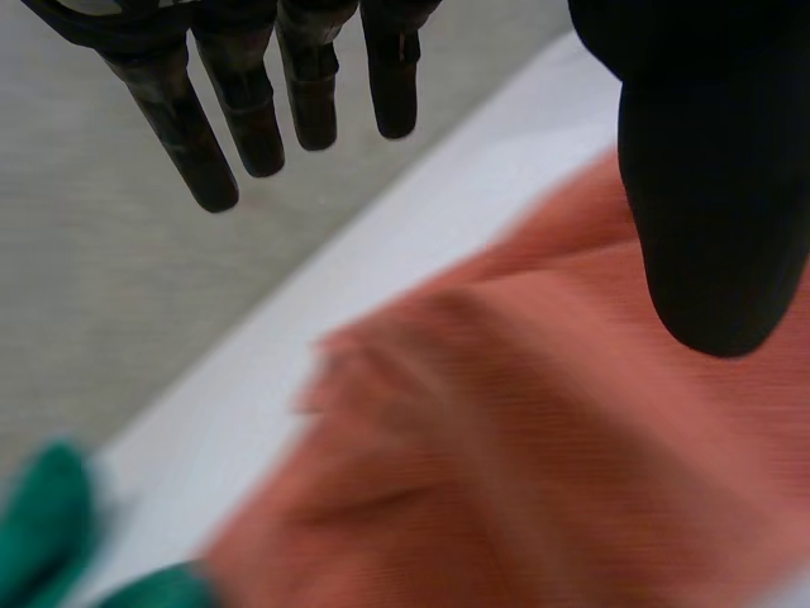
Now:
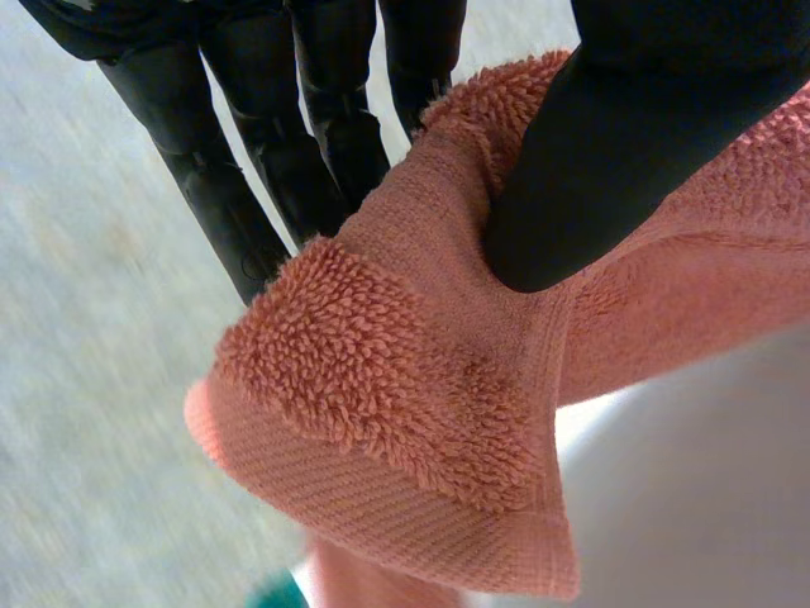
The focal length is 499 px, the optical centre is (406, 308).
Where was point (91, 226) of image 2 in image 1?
out of view
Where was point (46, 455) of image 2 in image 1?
out of view
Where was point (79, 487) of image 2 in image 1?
out of view
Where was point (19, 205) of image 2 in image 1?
out of view
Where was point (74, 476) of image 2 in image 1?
out of view
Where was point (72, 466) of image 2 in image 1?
out of view
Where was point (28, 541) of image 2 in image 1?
out of view
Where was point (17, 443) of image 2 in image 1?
out of view
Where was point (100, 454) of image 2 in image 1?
out of view
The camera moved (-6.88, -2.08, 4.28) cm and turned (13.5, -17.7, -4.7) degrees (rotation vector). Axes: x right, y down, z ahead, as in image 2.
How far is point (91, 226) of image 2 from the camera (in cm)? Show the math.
Same point in image 1: out of view, so can't triangulate
Depth ≈ 52.5 cm
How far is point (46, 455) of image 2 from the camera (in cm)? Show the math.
Same point in image 1: out of view, so can't triangulate
Depth ≈ 49.8 cm
